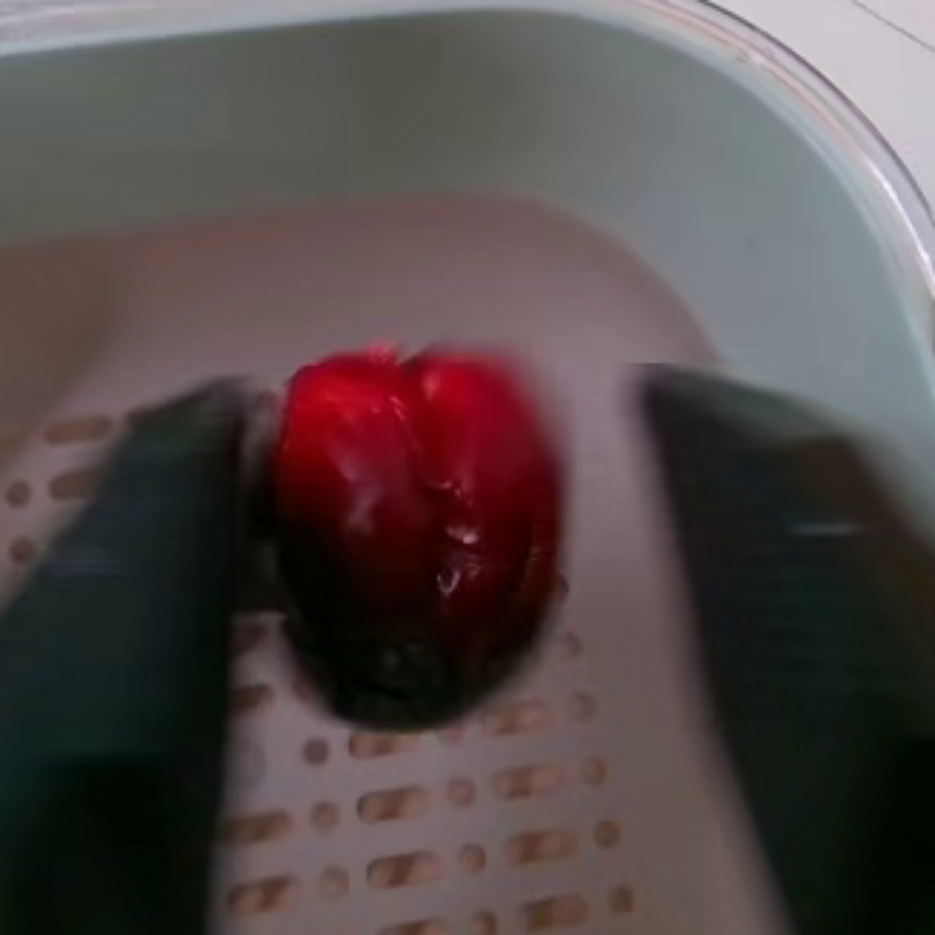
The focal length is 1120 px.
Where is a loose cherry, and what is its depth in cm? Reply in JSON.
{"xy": [416, 521], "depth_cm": 8.2}
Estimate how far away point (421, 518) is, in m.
0.082
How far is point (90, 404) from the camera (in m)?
0.141
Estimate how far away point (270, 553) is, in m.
0.087
